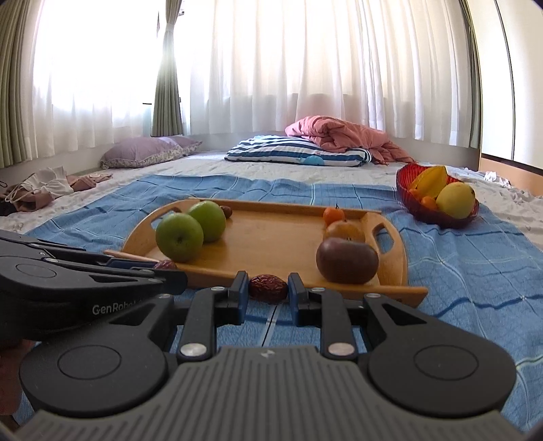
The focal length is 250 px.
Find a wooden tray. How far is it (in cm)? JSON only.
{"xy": [276, 239], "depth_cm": 35.8}
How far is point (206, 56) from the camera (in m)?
1.529
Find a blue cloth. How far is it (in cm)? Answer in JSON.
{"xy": [481, 273], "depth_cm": 24.9}
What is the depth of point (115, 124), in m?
1.253
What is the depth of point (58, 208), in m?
0.517
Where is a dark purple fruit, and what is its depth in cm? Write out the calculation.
Pixel: (343, 261)
Edges: (343, 283), (350, 240)
Span in pixels = sqrt((350 - 343)^2 + (283 - 240)^2) = 44 px
Physical span: about 4.2 cm
Distance = focal length * physical span / span in pixels = 250 * 4.2 / 44 = 23.9 cm
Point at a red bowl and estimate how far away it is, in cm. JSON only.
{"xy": [406, 175], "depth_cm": 53.8}
